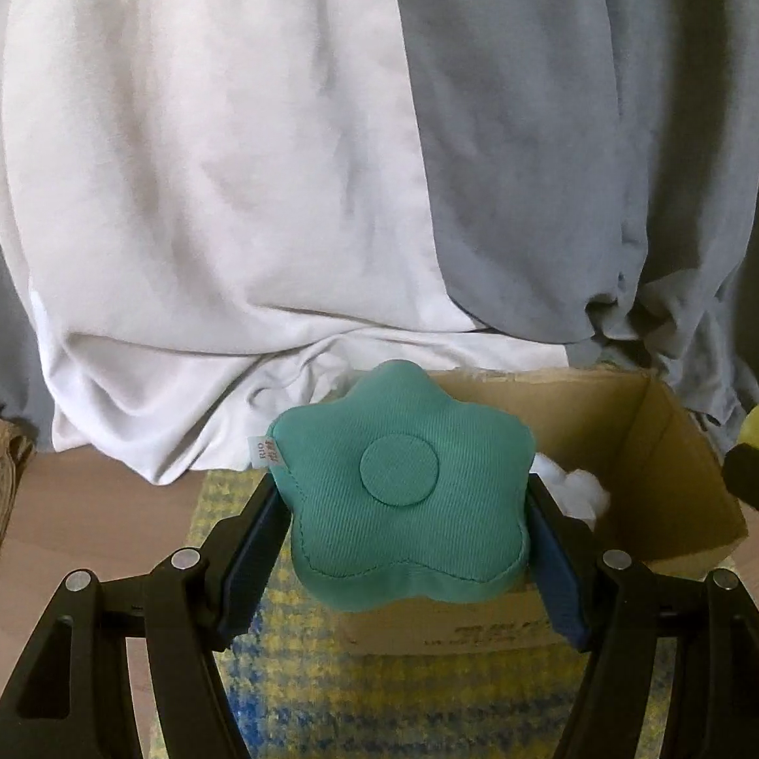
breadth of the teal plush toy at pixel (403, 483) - 6.6 centimetres
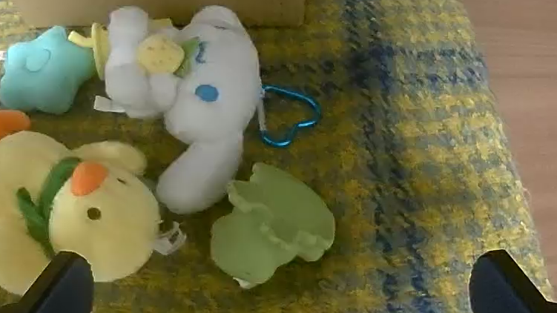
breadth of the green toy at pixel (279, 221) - 4.7 centimetres
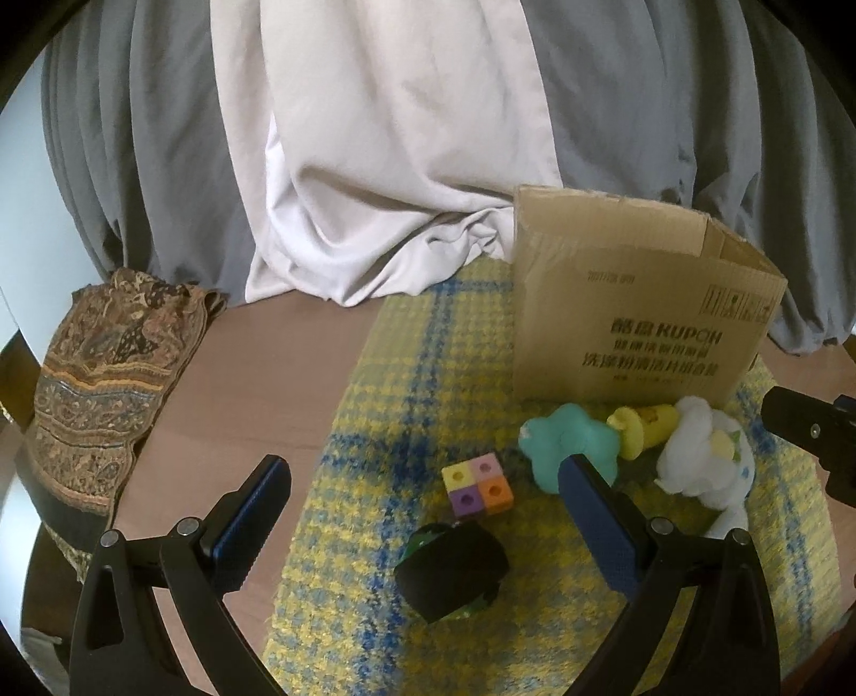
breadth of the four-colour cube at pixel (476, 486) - 4.1 centimetres
